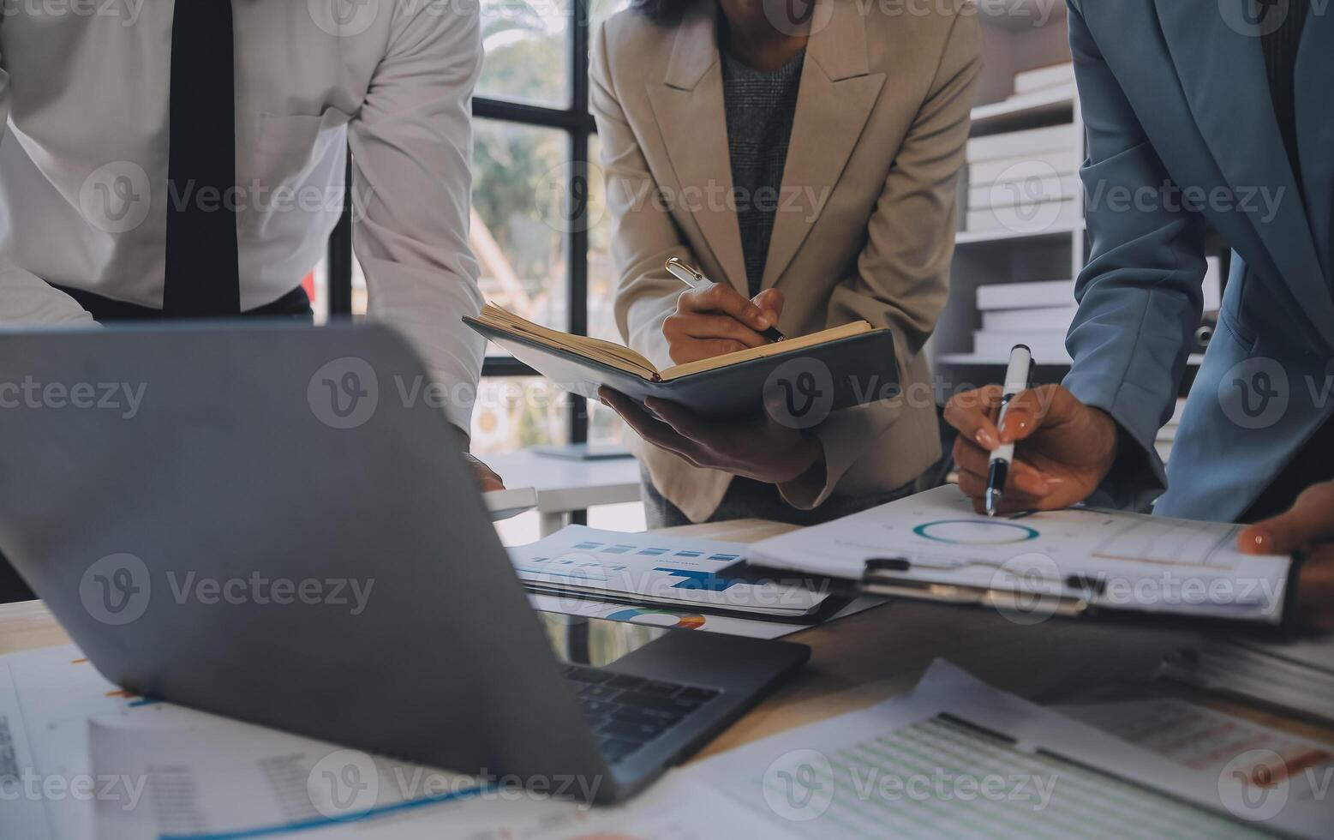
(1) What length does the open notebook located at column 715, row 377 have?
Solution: 27.2 centimeters
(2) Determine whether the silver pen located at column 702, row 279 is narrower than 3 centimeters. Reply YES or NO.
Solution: YES
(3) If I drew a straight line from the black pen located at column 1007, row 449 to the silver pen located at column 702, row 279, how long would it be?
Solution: 37.4 centimeters
